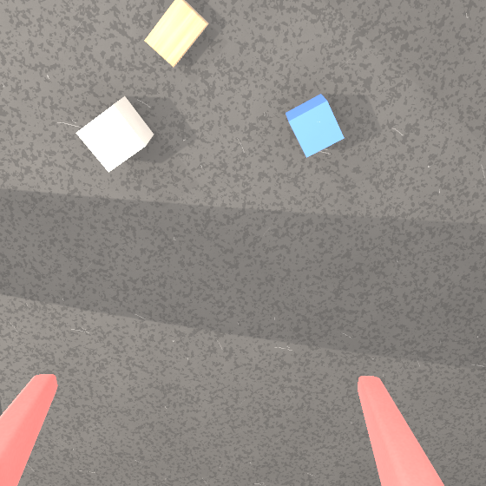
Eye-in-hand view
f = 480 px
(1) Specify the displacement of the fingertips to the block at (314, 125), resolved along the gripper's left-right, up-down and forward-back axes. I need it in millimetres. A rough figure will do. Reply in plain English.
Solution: 64 mm to the right, 18 mm up and 253 mm forward, relative to the hand.
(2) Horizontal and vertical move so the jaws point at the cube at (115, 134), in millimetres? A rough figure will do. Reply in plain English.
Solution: 85 mm to the left and 12 mm up in the gripper's own frame.
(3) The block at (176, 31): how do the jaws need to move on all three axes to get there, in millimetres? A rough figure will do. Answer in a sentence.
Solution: It needs 38 mm to the left, 82 mm up and 271 mm forward.
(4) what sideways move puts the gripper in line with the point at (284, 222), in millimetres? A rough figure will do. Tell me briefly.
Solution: 48 mm to the right, roughly.
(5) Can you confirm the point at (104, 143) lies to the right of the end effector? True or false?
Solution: false
